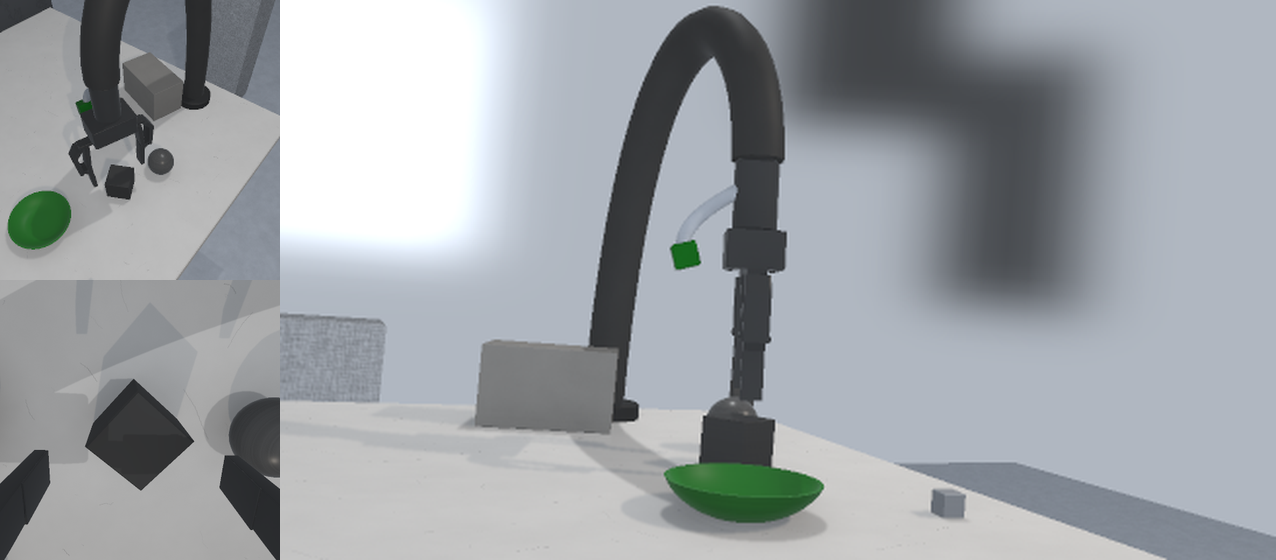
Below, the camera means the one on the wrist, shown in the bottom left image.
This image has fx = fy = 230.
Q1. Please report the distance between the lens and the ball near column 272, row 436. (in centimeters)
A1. 14.9 centimeters

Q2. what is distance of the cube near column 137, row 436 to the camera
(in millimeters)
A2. 143 millimeters

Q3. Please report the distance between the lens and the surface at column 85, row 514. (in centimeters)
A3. 21.7 centimeters

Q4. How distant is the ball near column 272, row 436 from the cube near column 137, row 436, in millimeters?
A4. 83 millimeters

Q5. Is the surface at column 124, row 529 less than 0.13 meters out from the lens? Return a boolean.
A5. false

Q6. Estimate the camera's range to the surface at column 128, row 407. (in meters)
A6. 0.137 meters

